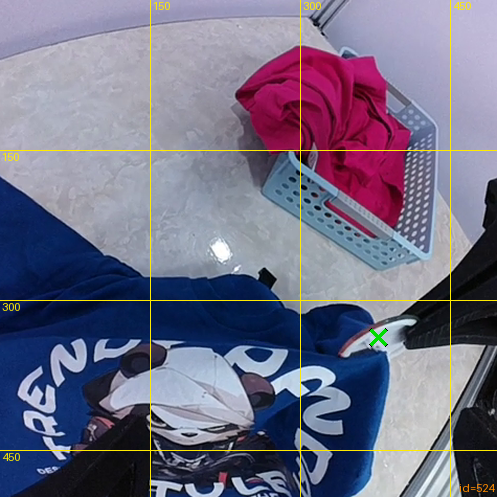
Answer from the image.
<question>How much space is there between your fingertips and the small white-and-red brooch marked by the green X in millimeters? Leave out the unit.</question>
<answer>74</answer>
